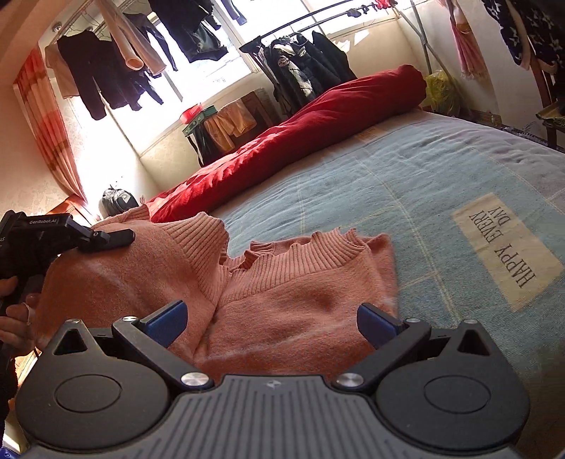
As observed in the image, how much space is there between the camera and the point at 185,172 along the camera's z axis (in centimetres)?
260.5

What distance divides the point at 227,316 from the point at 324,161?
1.768 feet

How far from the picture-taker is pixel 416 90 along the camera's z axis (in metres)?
0.696

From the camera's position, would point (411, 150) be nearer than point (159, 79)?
Yes

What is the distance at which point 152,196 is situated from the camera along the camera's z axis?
257.1 centimetres

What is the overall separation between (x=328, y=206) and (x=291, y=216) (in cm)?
7.6

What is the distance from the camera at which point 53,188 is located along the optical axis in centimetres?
139.1

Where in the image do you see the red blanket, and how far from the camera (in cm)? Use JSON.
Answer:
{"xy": [299, 127], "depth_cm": 79.2}

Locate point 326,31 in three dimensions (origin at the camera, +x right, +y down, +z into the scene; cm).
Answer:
(48.6, -200.0, 184.8)

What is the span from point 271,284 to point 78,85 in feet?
6.857

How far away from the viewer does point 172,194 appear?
44.78 inches

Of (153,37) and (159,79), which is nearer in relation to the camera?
(153,37)

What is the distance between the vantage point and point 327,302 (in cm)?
26.1

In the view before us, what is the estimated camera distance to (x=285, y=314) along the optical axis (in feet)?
0.882

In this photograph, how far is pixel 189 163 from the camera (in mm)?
2553

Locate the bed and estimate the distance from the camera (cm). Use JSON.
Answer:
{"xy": [441, 169], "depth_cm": 36.3}

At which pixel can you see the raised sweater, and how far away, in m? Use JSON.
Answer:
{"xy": [282, 282], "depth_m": 0.312}

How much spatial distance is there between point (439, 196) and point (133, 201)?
89.64 inches

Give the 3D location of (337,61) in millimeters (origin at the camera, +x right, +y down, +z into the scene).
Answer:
(496, -1448, 1681)

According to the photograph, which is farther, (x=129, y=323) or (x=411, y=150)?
(x=411, y=150)
